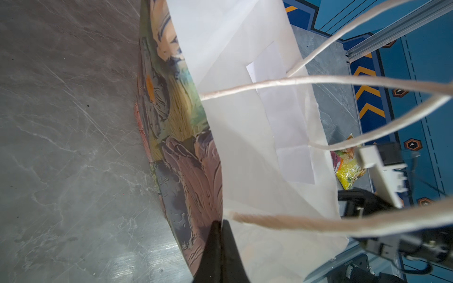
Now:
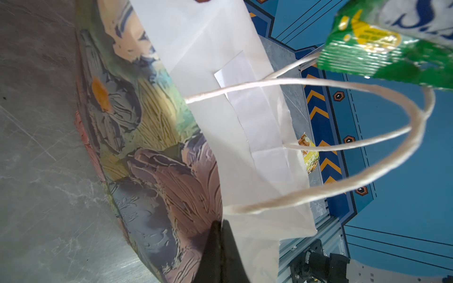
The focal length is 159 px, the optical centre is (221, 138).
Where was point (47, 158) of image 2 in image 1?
[114, 152]
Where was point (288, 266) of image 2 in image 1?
[324, 277]
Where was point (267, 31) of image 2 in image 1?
[309, 23]
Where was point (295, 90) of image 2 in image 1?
[341, 86]
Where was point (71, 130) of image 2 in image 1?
[130, 130]
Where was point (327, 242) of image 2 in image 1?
[375, 259]
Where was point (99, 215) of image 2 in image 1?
[150, 202]
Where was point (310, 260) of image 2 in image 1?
[353, 275]
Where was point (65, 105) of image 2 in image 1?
[127, 110]
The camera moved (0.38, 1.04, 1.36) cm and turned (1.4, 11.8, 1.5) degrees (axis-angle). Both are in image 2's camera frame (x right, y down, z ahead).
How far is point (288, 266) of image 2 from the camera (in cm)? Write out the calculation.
Match in image 1: (324, 277)
Lens distortion: small, but non-square pixels can throw off triangulation
Estimated depth: about 49.2 cm
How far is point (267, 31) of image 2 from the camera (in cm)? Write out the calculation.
Match in image 1: (309, 23)
Lens distortion: small, but non-square pixels can throw off triangulation
Estimated depth: about 61.8 cm
